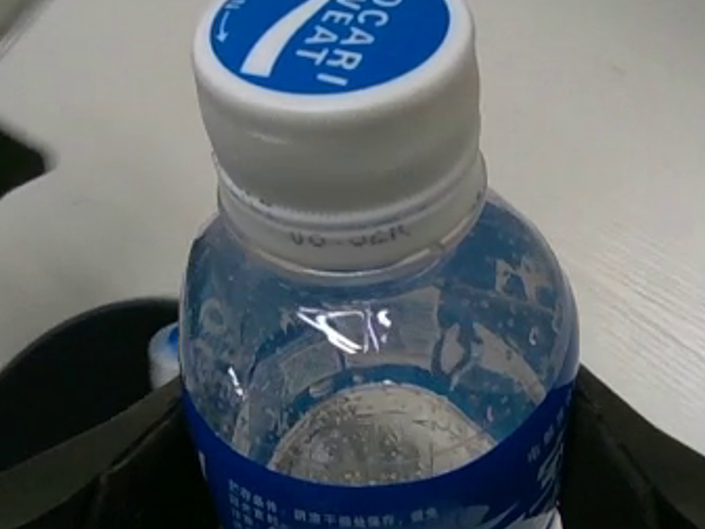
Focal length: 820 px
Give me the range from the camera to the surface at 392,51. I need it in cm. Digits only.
8.9
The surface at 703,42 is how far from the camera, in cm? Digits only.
56.9
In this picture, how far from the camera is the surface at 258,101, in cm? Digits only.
8.6
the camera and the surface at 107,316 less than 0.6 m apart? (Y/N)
Y
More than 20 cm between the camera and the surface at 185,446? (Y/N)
N
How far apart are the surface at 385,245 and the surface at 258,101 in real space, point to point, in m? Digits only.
0.023
